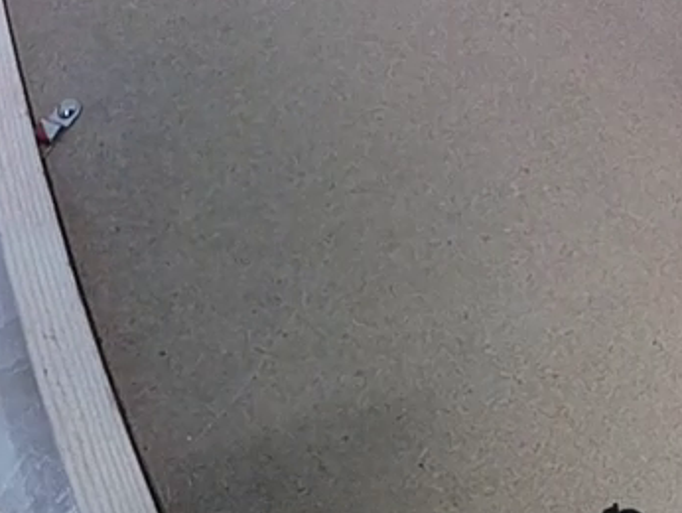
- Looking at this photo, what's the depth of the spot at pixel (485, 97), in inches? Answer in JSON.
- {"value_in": 8.4}
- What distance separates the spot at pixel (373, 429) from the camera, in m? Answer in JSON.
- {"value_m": 0.160}
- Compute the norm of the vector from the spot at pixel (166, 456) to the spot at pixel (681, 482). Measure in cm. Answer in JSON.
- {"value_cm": 13.0}
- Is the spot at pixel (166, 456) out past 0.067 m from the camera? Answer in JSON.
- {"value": true}
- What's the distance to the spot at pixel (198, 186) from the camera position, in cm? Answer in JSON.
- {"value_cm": 18.4}
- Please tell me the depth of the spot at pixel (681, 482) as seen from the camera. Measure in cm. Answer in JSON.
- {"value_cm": 16.3}
